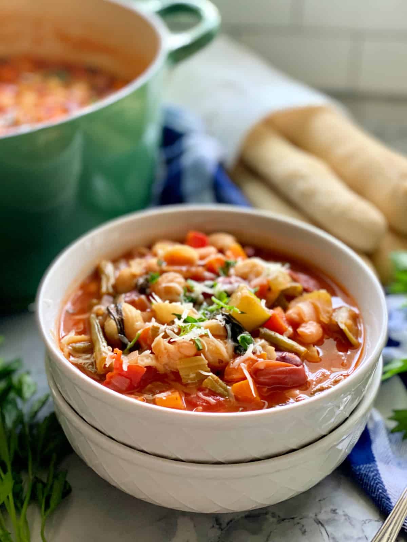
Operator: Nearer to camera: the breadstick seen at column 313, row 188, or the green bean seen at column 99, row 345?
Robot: green bean
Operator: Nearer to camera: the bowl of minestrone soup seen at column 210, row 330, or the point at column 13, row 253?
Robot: bowl of minestrone soup seen at column 210, row 330
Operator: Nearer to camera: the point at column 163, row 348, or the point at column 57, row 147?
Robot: point at column 163, row 348
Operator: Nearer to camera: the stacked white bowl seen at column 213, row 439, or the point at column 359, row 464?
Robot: stacked white bowl seen at column 213, row 439
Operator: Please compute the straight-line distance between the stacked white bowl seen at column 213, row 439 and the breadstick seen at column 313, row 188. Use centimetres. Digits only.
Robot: 25.2
